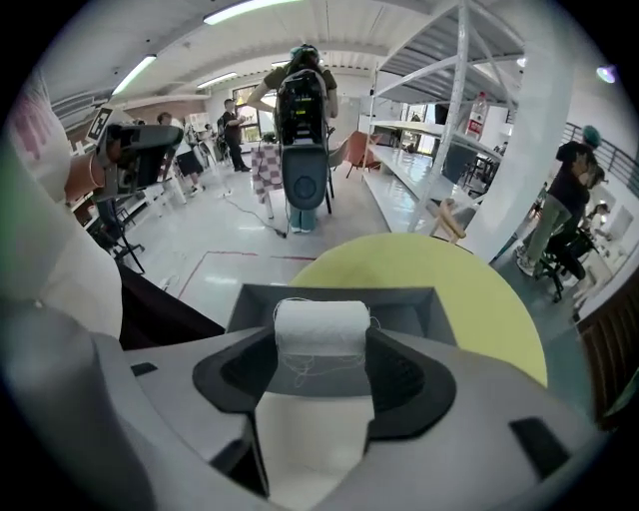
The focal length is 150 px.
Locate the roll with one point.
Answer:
(321,328)

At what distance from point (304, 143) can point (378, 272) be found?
3.168 feet

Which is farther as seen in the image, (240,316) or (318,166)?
(318,166)

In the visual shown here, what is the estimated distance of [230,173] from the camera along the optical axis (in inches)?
108.58

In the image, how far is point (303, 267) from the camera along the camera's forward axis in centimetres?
121.1

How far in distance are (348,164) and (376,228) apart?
8.107ft

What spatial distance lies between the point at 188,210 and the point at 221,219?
836mm

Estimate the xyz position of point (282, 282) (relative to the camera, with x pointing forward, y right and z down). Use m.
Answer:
(1.103, -0.308, 0.226)

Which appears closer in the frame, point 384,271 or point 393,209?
point 384,271

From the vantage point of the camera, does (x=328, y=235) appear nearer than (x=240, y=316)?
No

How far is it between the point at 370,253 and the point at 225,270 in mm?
1255

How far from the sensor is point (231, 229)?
4.912 feet

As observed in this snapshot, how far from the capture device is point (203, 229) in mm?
1491

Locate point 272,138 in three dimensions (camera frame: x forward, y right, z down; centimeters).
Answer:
(117.2, -47.7, -108.4)

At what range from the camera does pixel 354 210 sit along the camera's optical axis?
1845 millimetres

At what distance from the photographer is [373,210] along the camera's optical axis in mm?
1888

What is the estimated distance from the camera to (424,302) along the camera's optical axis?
0.177m

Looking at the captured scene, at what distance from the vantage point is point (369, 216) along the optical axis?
1.778 meters
